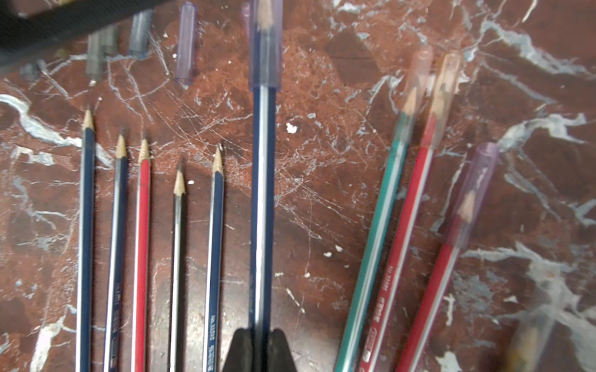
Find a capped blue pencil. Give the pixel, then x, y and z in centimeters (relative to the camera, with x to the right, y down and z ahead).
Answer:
(261, 182), at (-1.2, -0.1, 8.7)

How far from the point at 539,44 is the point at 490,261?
10.0cm

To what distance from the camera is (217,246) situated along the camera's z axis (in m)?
0.15

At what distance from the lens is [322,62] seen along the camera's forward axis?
0.17 metres

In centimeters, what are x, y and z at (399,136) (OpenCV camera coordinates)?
(4.8, -2.3, 15.0)

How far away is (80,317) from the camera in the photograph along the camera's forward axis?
15.4cm

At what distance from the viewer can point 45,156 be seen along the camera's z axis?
0.17 m

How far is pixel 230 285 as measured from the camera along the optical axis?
15.6 cm

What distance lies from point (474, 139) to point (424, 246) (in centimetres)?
5.4

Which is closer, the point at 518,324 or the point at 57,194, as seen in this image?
the point at 518,324

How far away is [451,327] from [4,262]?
0.26 meters

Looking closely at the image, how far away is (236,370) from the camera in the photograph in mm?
74

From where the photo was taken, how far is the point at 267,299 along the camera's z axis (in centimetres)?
9.1

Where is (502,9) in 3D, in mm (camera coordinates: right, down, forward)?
(100, -83, 160)

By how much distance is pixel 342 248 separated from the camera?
155 millimetres

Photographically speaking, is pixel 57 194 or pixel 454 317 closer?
pixel 454 317

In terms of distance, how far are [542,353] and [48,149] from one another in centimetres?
28.6
